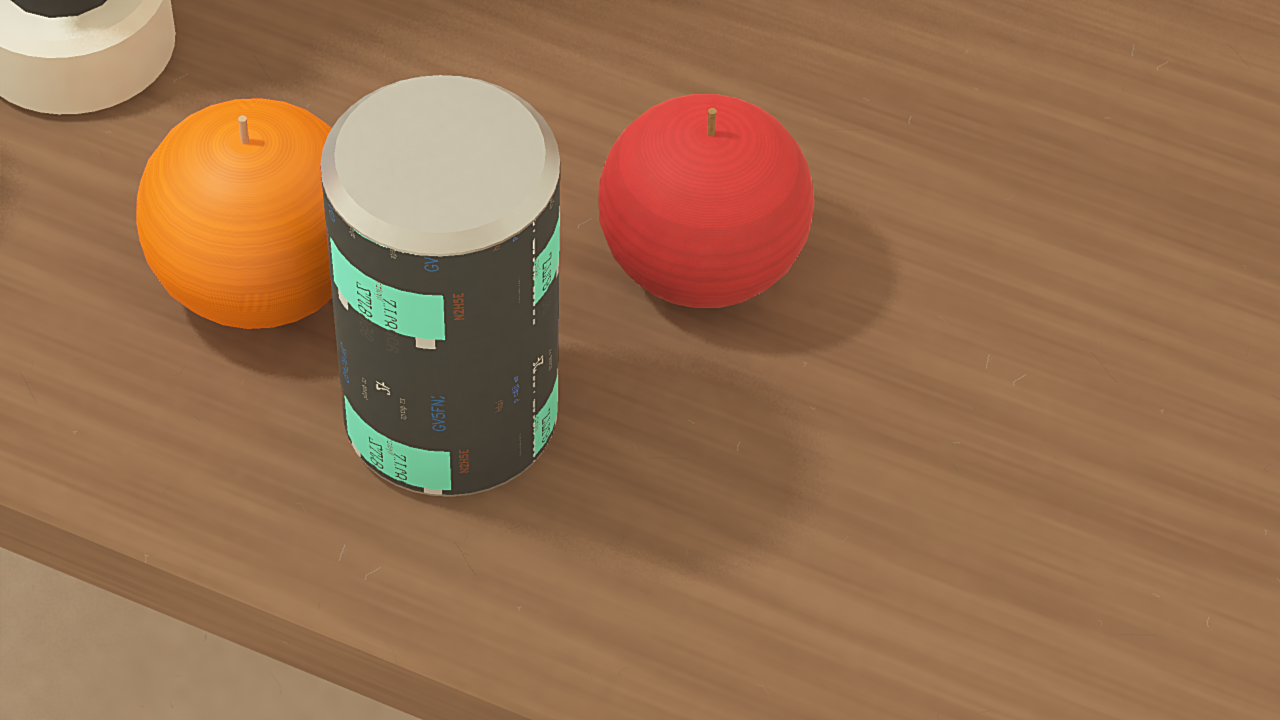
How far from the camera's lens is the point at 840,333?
2.915 feet

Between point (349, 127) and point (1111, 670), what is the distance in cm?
27.1

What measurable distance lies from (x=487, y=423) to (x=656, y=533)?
0.212 ft

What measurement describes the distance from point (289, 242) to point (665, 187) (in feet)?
0.377

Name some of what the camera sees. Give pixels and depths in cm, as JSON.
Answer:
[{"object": "can", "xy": [445, 281], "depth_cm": 76.0}]

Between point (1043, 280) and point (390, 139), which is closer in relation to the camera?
point (390, 139)

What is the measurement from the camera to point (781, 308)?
0.894m

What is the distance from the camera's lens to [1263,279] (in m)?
0.908

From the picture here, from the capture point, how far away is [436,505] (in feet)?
2.767

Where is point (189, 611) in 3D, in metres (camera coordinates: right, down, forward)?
(-0.136, 0.076, 0.841)

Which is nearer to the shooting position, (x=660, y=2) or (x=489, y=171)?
(x=489, y=171)

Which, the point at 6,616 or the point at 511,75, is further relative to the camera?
the point at 6,616

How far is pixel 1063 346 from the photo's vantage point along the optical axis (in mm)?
888

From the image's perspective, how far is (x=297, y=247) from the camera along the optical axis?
0.839 metres

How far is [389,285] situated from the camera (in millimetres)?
765

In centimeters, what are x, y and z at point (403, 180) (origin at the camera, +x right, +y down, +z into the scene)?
(-6.4, -4.9, 76.1)

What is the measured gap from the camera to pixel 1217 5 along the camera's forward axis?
98.4cm

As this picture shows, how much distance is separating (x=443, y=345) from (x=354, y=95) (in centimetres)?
18.9
